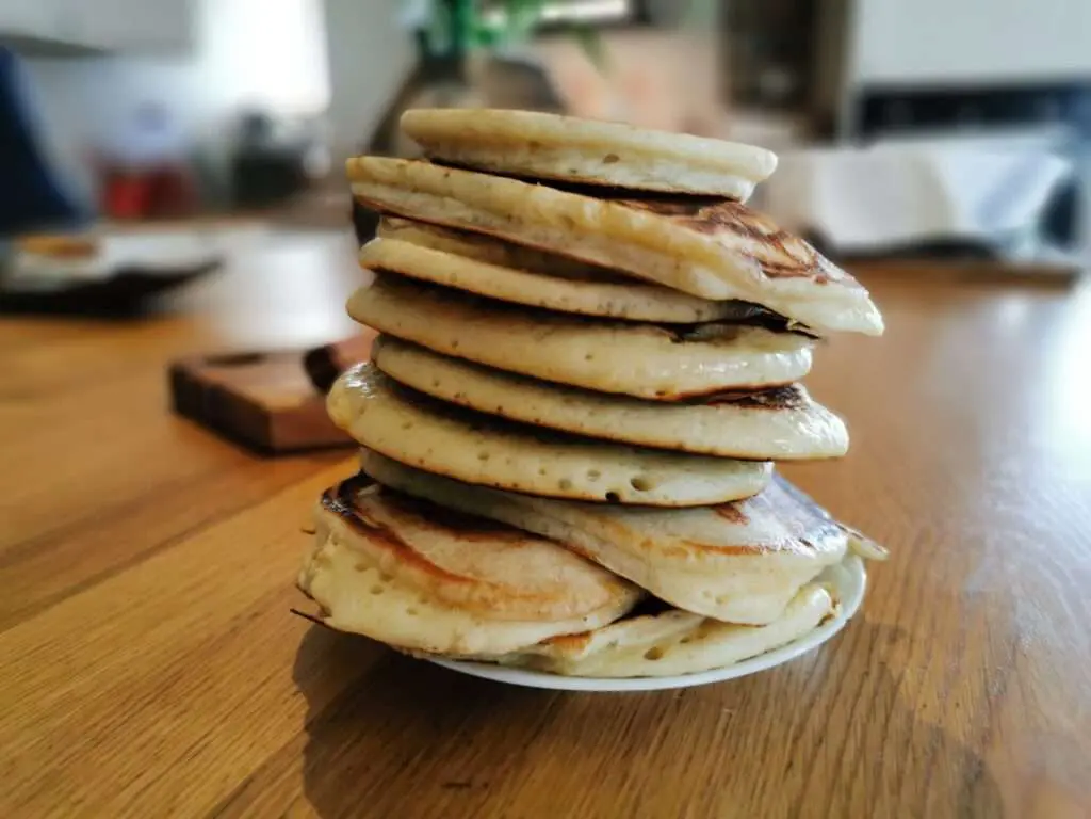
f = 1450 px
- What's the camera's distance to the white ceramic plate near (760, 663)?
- ~0.336 metres
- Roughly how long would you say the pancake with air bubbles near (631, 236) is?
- ~0.125 metres
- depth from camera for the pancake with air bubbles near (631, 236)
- ~0.320 metres
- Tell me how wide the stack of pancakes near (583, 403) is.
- ~0.128 metres
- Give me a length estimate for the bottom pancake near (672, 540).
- ~0.122 metres
